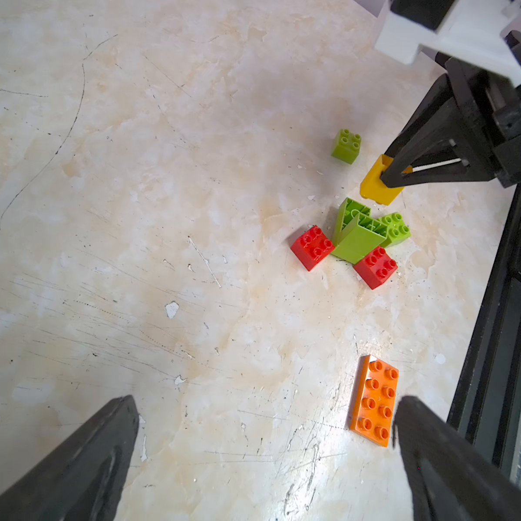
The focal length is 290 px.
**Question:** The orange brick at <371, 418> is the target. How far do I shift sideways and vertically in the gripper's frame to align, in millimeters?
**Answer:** It's 96 mm to the right and 146 mm down.

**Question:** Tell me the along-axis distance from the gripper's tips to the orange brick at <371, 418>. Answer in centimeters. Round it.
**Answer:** Approximately 10 cm.

